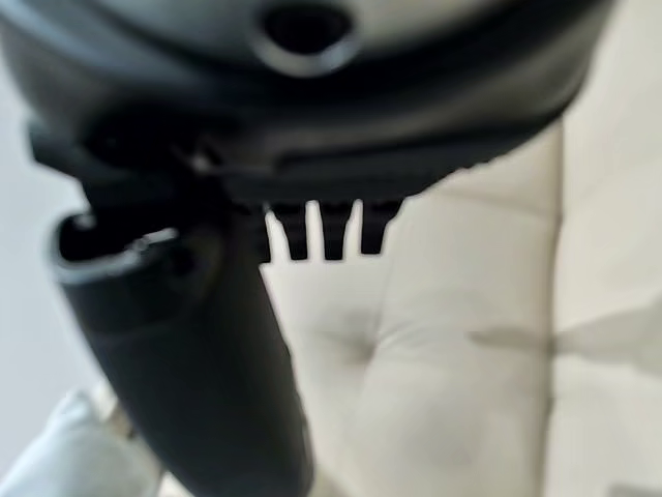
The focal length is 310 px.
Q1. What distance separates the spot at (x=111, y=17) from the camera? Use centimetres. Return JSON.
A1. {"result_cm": 3.7}

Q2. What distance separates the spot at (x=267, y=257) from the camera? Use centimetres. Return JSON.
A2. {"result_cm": 12.8}

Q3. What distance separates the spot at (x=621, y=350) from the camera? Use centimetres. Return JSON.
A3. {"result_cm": 24.5}

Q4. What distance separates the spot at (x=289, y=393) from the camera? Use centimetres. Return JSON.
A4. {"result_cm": 7.1}

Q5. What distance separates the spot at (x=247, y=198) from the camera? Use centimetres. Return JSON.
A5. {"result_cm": 6.5}

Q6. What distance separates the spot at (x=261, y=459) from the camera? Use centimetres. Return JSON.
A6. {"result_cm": 6.9}

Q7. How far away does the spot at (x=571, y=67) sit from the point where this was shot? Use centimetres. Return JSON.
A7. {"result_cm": 4.9}

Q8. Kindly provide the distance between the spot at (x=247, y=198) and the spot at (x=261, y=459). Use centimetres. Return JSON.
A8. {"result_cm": 5.7}

